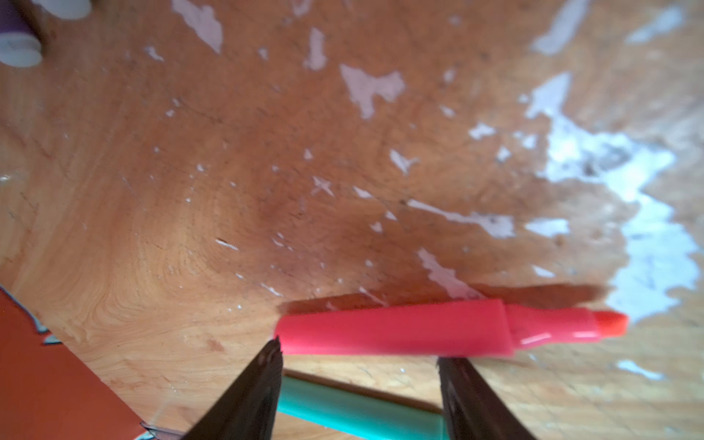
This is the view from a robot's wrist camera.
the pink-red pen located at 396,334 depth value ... 8.8 cm
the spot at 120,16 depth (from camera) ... 8.3 cm
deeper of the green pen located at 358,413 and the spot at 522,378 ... The green pen located at 358,413
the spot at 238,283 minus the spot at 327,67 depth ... 5.9 cm
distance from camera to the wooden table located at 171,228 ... 12.6 cm
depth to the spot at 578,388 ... 8.3 cm
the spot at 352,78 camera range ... 6.6 cm
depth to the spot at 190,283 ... 14.3 cm
